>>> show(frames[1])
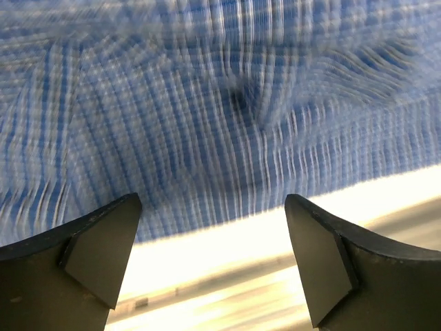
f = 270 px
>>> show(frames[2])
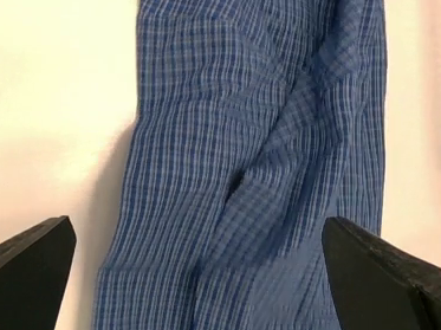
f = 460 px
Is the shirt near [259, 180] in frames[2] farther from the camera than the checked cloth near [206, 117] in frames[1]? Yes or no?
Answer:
Yes
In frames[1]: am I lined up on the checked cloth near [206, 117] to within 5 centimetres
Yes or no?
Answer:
Yes
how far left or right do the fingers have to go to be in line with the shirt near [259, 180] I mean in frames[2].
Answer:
Right 3.7 centimetres
